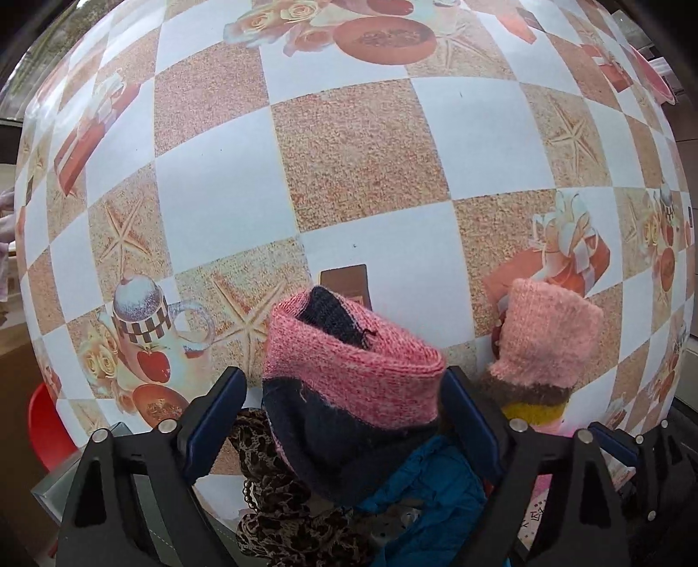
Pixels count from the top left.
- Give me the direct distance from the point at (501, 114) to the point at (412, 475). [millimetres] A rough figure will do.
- 171 millimetres
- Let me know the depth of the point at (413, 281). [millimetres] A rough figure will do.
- 108 millimetres
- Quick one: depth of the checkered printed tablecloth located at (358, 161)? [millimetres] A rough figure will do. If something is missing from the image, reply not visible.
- 99 millimetres
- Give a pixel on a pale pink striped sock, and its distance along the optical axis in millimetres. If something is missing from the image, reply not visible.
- (545, 344), 87 millimetres
